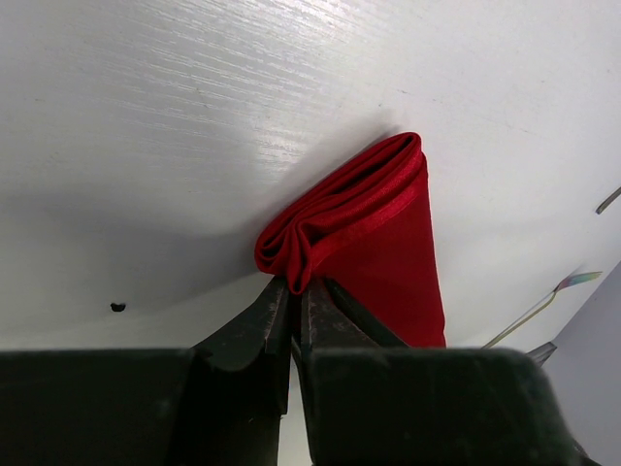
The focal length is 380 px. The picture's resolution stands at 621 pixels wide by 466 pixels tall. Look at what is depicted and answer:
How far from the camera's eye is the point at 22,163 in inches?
3.47

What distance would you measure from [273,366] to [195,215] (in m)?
0.064

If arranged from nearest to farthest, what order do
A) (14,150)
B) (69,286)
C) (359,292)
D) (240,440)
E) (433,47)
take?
1. (240,440)
2. (14,150)
3. (69,286)
4. (433,47)
5. (359,292)

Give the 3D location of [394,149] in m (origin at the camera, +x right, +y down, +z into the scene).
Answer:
(0.031, -0.034, 0.146)

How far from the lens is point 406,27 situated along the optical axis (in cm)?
12.5

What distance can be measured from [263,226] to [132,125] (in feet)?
0.191

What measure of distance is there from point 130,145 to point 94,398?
0.273 feet

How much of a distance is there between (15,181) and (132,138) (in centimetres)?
2.8

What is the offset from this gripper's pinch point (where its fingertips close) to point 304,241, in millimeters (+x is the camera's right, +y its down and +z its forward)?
(3, -15, -16)

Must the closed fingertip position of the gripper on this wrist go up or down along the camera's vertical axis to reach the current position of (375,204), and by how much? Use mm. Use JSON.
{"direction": "up", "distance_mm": 29}

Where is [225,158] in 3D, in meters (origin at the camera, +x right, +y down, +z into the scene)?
(-0.027, -0.025, 0.117)

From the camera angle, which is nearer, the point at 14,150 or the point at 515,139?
the point at 14,150

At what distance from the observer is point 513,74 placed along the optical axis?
17.3cm

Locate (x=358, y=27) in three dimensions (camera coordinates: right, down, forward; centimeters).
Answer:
(1.4, -6.5, 11.6)

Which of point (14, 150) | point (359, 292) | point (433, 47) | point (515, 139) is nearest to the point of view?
point (14, 150)

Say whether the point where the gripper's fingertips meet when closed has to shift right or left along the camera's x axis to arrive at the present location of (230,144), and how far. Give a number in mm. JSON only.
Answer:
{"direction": "left", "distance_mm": 19}

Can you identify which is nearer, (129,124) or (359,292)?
(129,124)

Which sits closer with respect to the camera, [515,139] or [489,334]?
[515,139]

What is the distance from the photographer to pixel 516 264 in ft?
1.088

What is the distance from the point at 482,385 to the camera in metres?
0.032

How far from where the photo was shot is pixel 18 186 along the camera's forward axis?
9.0cm

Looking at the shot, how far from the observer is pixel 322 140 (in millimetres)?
134

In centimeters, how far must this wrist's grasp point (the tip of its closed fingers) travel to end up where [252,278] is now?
2.0

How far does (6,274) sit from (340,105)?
0.362 feet

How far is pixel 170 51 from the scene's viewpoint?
0.301ft

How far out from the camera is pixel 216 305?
15.2 cm

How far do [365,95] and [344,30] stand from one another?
24 mm
